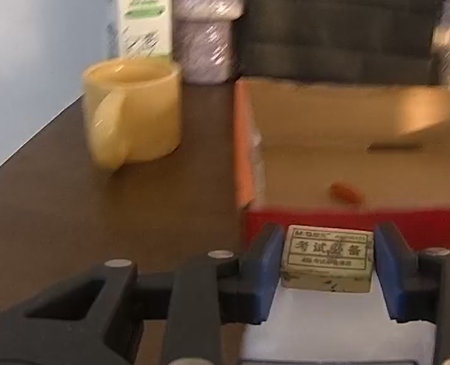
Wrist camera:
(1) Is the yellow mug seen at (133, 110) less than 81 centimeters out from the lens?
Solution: yes
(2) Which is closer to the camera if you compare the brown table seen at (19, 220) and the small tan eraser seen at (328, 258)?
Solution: the small tan eraser
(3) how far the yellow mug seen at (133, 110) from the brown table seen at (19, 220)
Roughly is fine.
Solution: 14 centimeters
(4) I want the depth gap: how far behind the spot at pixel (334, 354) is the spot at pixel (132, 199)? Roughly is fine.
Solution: 19 centimeters
